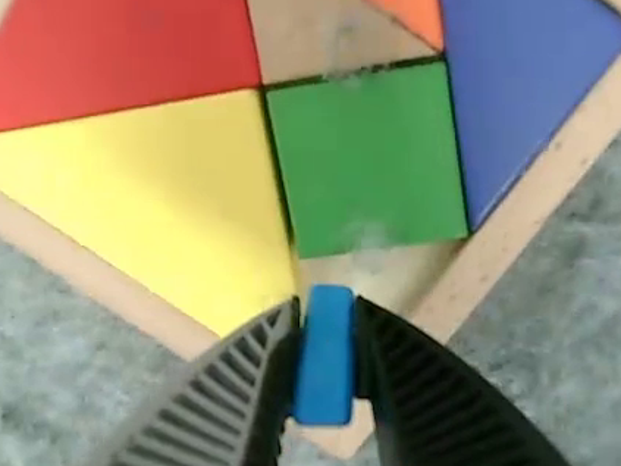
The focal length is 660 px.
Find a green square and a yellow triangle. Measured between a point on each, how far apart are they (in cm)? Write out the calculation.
Green square: at (372, 156), depth ≈ 13.3 cm
Yellow triangle: at (151, 200), depth ≈ 13.9 cm
Gap in the image plane ≈ 4.7 cm
Depth gap = 13.9 - 13.3 = 0.6 cm
Total distance = √(gap in the image plane² + depth gap²) = √(4.7² + 0.6²) = 4.7 cm
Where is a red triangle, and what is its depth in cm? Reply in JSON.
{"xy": [107, 2], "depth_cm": 12.9}
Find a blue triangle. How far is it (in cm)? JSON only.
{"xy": [517, 62], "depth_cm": 12.7}
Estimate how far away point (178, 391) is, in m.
0.097
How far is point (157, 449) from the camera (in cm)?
8.7
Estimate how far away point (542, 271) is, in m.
0.147
